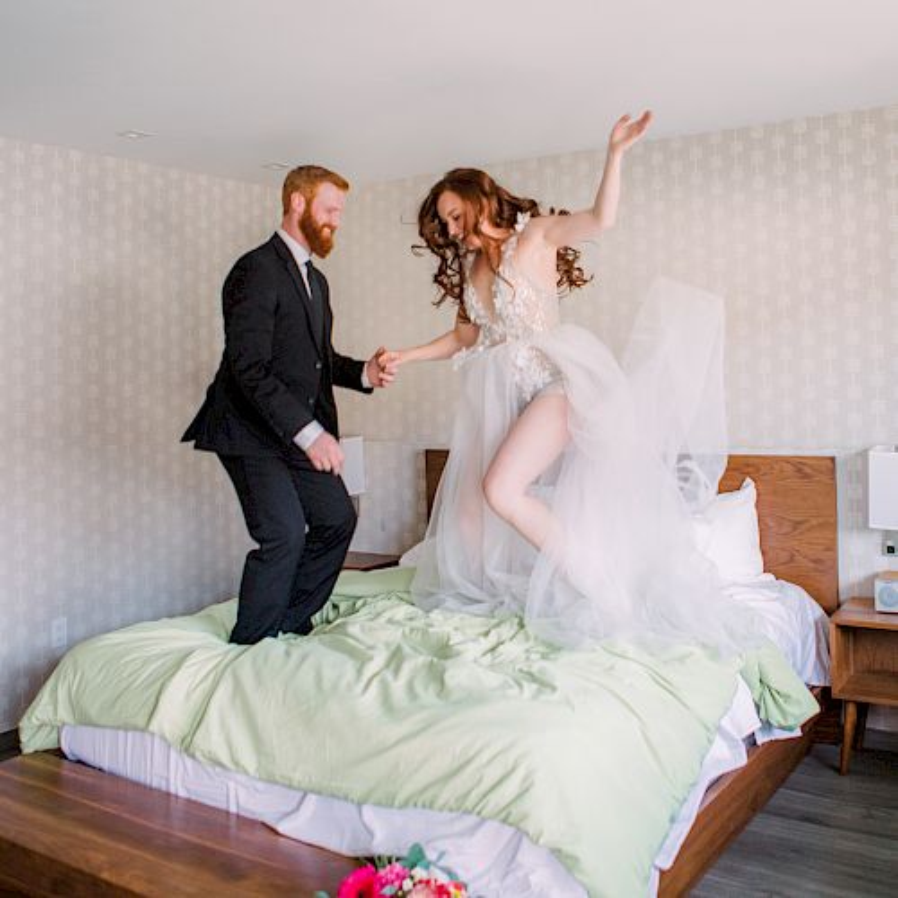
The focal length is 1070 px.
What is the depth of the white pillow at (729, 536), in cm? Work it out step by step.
Edge pixels: (745, 478), (755, 581)
Physical size ≈ 37.0 cm
Apparent size = √((755 − 745)² + (581 − 478)²) = 103 px
Distance from the camera = focal length × physical size / apparent size = 1070 × 37.0 / 103 = 384.4 cm
